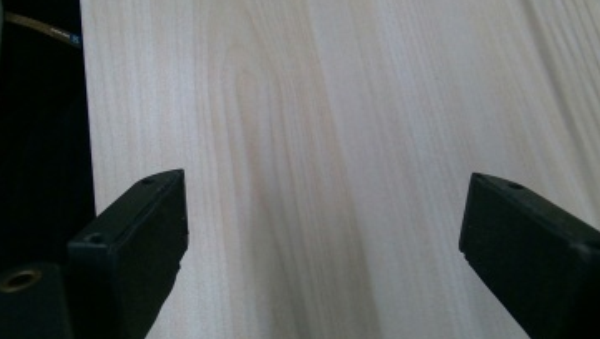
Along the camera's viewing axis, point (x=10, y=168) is 0.234 m out.
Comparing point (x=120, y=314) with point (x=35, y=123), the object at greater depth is point (x=35, y=123).
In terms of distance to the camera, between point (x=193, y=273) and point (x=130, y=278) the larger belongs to point (x=193, y=273).
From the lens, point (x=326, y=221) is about 0.149 m away.
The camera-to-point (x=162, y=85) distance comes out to 0.159 m.
